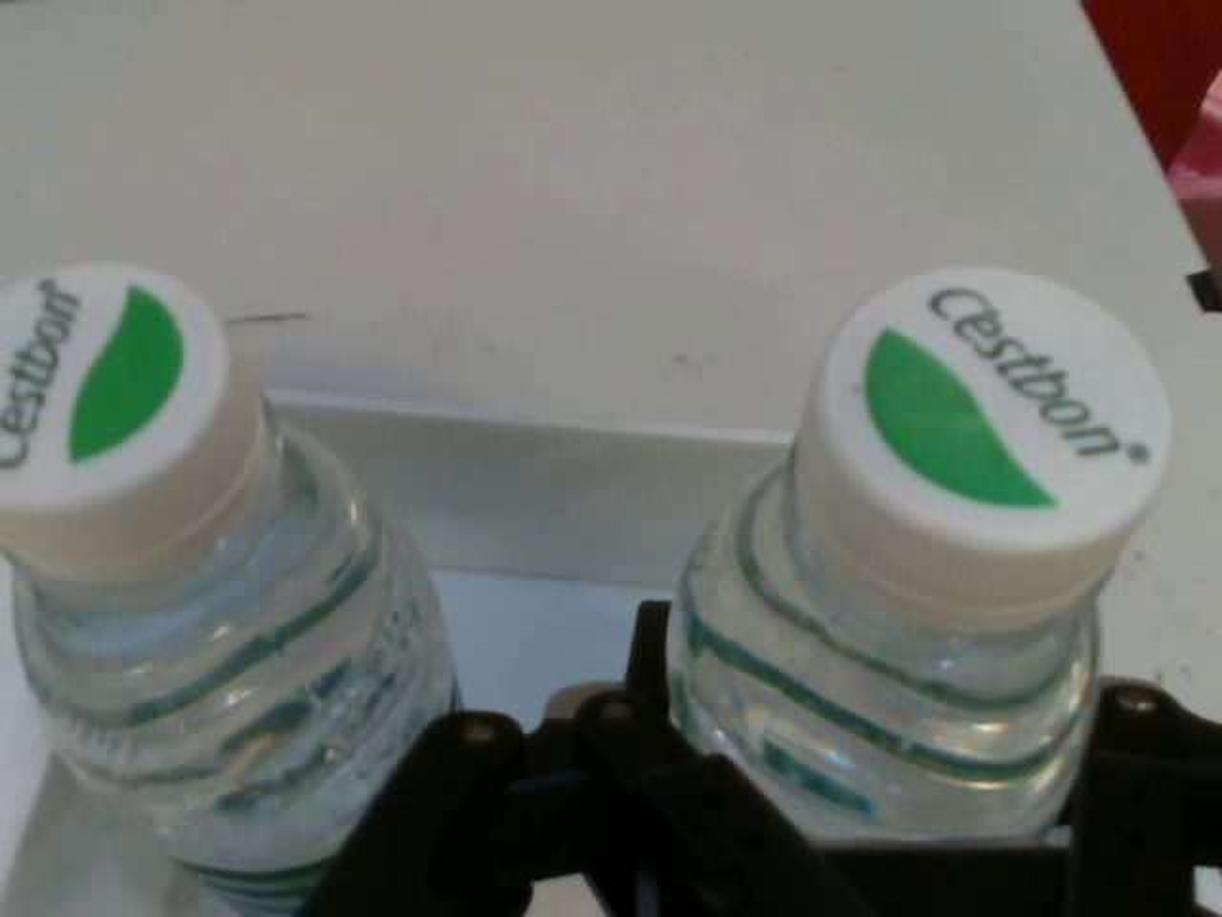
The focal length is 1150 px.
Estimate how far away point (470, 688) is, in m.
0.307
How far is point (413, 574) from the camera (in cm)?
17.5
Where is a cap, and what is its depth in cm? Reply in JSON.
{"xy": [986, 430], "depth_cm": 11.5}
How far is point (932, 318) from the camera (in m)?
0.124
